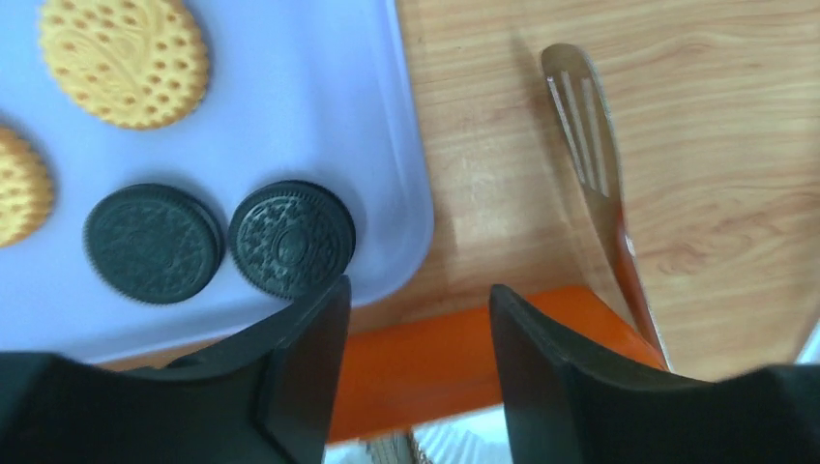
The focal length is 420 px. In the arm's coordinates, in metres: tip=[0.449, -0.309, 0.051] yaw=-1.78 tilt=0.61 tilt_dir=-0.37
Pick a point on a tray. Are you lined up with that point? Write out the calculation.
Tray: at (303, 116)
Spot straight below the gripper: (410, 268)
Error right in the image ≈ -0.040 m
Error up in the image ≈ 0.058 m
Image right, in the arm's axes = (cos(yaw), sin(yaw)) = (cos(-1.78), sin(-1.78)) = (-0.208, -0.978)
Image up, in the arm's axes = (-sin(yaw), cos(yaw)) = (0.978, -0.208)
Move = error right × image right + error up × image up = -0.040 × (-0.208, -0.978) + 0.058 × (0.978, -0.208) = (0.065, 0.027) m
Goal = tip + move = (0.449, -0.309) + (0.065, 0.027) = (0.514, -0.282) m
Distance to move = √(0.065² + 0.027²) = 0.070 m
Lined up (within 0.02 m)? 0.070 ≥ 0.02, so no
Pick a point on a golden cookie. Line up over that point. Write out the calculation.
Golden cookie: at (124, 47)
Spot straight below the gripper: (410, 268)
Error right in the image ≈ -0.094 m
Error up in the image ≈ 0.079 m
Image right, in the arm's axes = (cos(yaw), sin(yaw)) = (cos(-1.78), sin(-1.78)) = (-0.208, -0.978)
Image up, in the arm's axes = (-sin(yaw), cos(yaw)) = (0.978, -0.208)
Move = error right × image right + error up × image up = -0.094 × (-0.208, -0.978) + 0.079 × (0.978, -0.208) = (0.097, 0.075) m
Goal = tip + move = (0.449, -0.309) + (0.097, 0.075) = (0.546, -0.234) m
Distance to move = √(0.097² + 0.075²) = 0.123 m
Lined up to begin with (within 0.02 m)? 0.123 ≥ 0.02, so no
